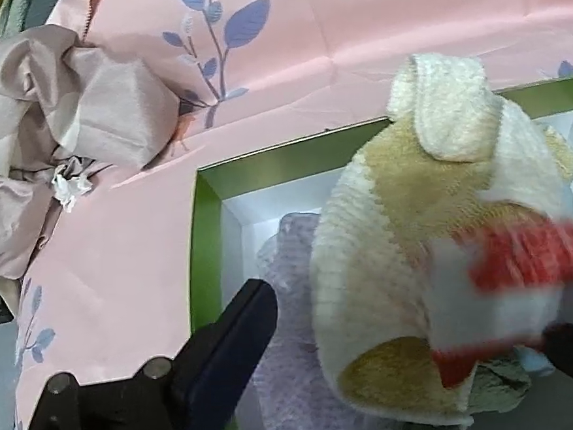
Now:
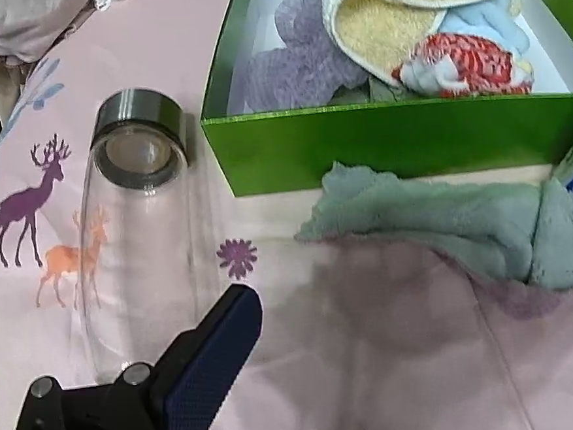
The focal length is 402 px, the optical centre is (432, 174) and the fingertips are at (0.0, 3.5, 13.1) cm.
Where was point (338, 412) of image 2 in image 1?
out of view
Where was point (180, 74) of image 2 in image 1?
[169, 332]
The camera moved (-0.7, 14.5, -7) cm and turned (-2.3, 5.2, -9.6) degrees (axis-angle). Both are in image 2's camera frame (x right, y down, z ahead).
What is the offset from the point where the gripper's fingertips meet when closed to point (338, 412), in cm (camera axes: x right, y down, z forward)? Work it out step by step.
In image 1: out of view, so can't triangulate
Depth ≈ 16.0 cm
Right of the camera ≈ -4.4 cm
Down from the camera ≈ 11.1 cm
From the fingertips = (right, down, depth) - fingertips = (-4.4, 11.1, 16.0) - (0.0, 3.5, 13.1) = (-4.4, 7.6, 2.9) cm
Between the fingers? no
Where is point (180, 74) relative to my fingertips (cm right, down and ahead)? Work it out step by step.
In image 1: (169, 332)
Lens distortion: too large to triangulate
Depth ≈ 26.6 cm
Right of the camera ≈ -20.0 cm
Down from the camera ≈ -8.0 cm
From the fingertips = (right, down, depth) - fingertips = (-20.0, -8.0, 26.6) - (0.0, 3.5, 13.1) = (-20.0, -11.5, 13.5) cm
Between the fingers? no
